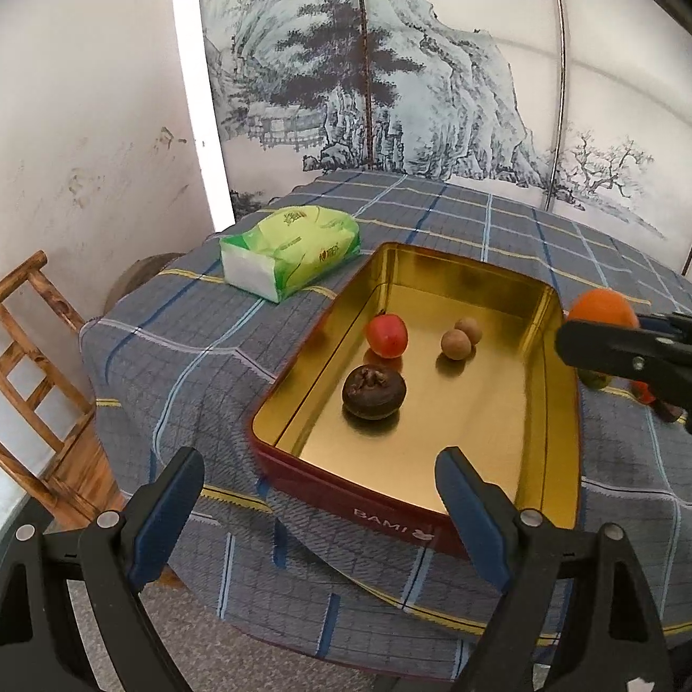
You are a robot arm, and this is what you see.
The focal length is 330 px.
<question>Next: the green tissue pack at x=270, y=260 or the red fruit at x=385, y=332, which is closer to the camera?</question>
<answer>the red fruit</answer>
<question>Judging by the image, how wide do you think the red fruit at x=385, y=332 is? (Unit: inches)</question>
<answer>around 1.2in</answer>
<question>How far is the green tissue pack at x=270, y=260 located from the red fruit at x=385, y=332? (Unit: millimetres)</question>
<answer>around 127mm</answer>
